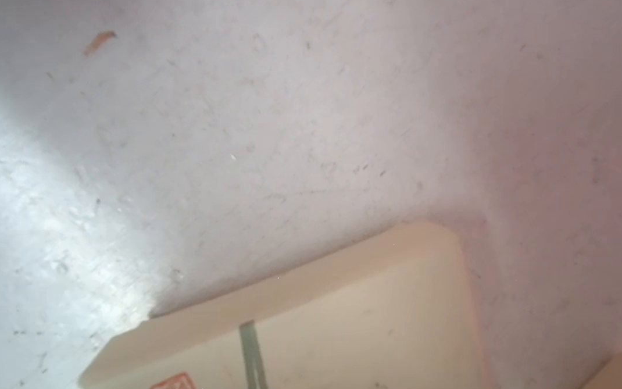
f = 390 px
Q: How far does the point at x=358, y=152 lie from the point of view of this shot?
A) 3 in
B) 5 in
A: B
Q: How far does the point at x=224, y=31 lie from the point of view of this shot?
A) 4 in
B) 2 in
C) 9 in
D) 1 in
A: A
Q: How far does the point at x=65, y=307 lie from the point of view of this shot?
A) 3 in
B) 4 in
A: B
Q: How far does the point at x=59, y=16 lie from the point of view of this shot?
A) 39 in
B) 4 in
C) 19 in
D) 9 in
A: B
Q: How far does the point at x=219, y=147 lie from the point of view of this shot?
A) 19 in
B) 5 in
C) 9 in
A: B
Q: How far does the point at x=221, y=101 lie from the point of view of this shot?
A) 4 in
B) 9 in
A: A
Q: How far does the camera sit from the point at x=16, y=184?
A) 3 in
B) 4 in
A: B
Q: How far apart are the point at x=59, y=16 and the point at x=221, y=101 in real space, point to point?
A) 3 in
B) 2 in
A: B
